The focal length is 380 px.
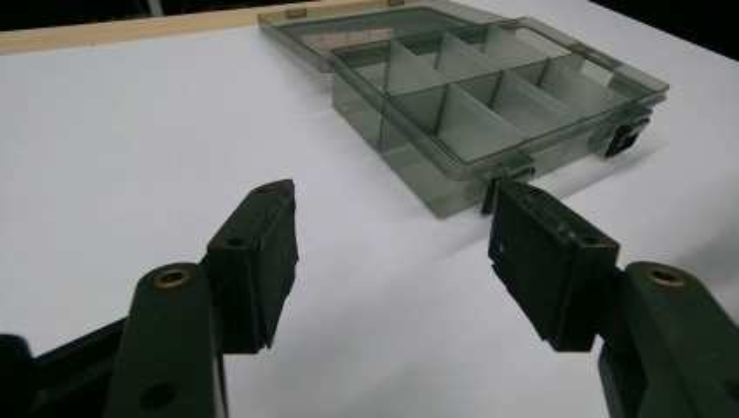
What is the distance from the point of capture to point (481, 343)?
0.530 feet

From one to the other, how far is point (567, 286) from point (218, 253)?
7.0 cm

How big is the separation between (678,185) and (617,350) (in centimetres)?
24.7

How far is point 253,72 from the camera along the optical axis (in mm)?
298

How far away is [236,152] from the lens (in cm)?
23.0

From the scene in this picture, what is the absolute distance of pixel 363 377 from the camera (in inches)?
5.80

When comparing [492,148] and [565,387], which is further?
[492,148]

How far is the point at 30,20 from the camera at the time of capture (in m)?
1.37

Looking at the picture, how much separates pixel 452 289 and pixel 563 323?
3.93 inches

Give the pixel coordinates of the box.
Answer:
(429,173)

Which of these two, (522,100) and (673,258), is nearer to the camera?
(673,258)

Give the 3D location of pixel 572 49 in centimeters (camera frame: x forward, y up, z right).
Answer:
(30.2, 12.8, 16.3)

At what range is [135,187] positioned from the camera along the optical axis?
0.20 meters

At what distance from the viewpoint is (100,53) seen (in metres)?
0.29

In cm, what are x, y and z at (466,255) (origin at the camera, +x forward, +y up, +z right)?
(19.4, -2.4, 5.0)

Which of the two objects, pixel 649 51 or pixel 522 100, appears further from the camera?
pixel 649 51

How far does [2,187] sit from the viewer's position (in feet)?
0.64

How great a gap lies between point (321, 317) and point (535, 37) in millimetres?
298
